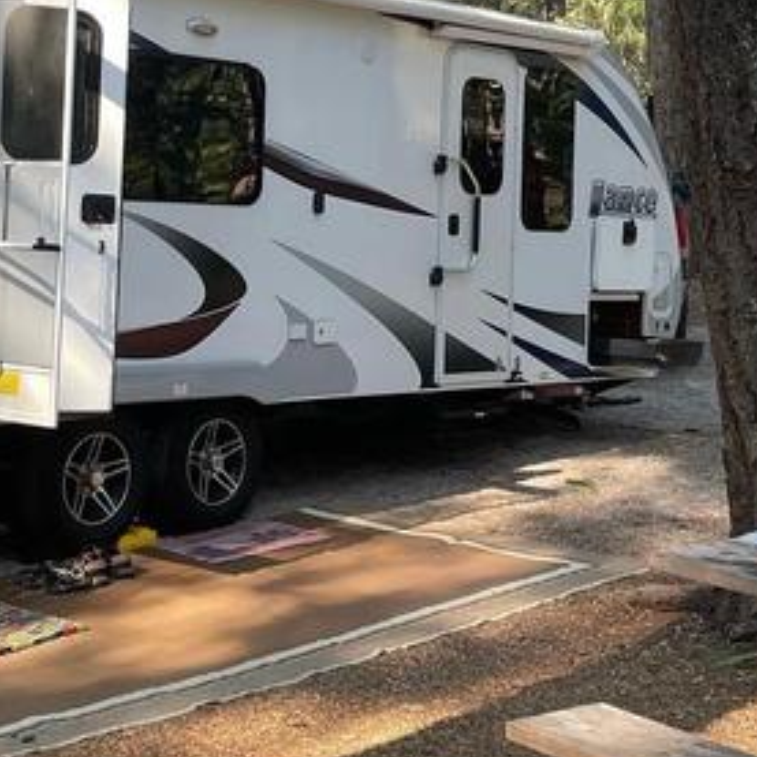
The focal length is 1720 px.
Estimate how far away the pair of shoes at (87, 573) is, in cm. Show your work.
Opposite edges: (42, 584), (132, 556)
True size ≈ 37.6 cm
Size in the image = √((132 - 42)² + (584 - 556)²) = 94 px
Depth = focal length · true size / size in the image = 1720 · 37.6 / 94 = 688.0 cm
